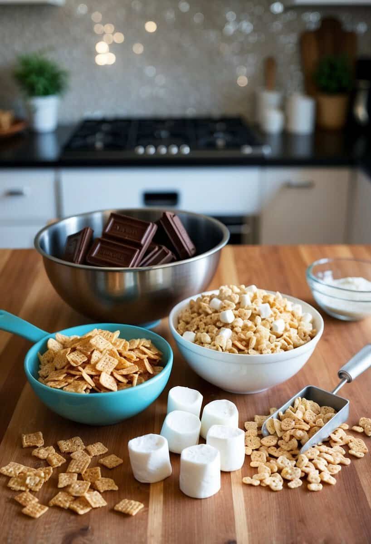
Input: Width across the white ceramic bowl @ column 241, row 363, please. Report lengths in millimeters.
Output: approximately 144mm
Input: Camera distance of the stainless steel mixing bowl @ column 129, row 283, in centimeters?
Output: approximately 117.9cm
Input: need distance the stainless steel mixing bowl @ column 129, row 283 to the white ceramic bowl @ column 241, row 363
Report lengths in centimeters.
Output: approximately 20.2cm
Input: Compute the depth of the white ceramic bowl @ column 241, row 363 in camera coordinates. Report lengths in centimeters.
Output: approximately 105.8cm
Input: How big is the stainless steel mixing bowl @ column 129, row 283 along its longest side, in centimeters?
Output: approximately 22.0cm
